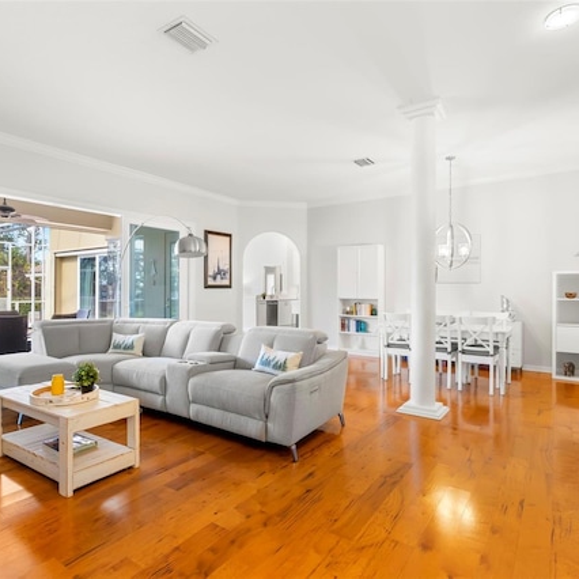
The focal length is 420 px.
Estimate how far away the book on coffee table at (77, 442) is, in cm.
287.3
